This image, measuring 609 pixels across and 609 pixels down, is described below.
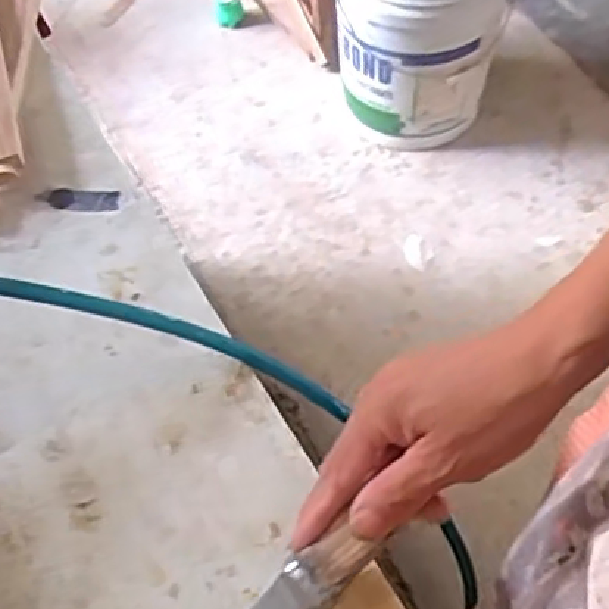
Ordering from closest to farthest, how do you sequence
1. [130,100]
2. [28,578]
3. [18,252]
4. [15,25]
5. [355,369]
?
[28,578] → [18,252] → [15,25] → [355,369] → [130,100]

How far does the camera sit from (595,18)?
69.74 inches

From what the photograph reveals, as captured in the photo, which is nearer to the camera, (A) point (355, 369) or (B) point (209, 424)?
(B) point (209, 424)

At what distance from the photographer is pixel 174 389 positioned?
49.7 cm

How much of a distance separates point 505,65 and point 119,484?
144.3cm

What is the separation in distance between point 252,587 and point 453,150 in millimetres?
1290

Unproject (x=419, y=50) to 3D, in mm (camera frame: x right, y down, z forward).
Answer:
(188, -418, 1404)

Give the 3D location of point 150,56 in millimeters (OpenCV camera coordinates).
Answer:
(-331, -533, 1781)

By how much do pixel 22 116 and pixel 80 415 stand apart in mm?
248

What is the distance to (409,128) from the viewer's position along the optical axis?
61.40 inches

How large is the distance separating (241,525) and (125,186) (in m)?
0.260

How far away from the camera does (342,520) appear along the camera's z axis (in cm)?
39.4

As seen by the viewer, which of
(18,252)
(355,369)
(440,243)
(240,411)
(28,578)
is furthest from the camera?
(440,243)

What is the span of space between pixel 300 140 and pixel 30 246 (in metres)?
1.133

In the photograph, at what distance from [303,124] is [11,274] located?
3.854 feet

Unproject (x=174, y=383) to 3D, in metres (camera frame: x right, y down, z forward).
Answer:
(-0.079, 0.048, 0.500)

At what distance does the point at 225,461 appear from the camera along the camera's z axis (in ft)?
1.556

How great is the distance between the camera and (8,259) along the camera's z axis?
55.2 cm

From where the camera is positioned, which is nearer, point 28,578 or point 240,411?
point 28,578

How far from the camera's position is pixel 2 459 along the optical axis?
479mm

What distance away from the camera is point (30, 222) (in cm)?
56.4

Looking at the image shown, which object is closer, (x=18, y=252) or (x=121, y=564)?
(x=121, y=564)

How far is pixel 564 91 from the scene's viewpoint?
5.466ft
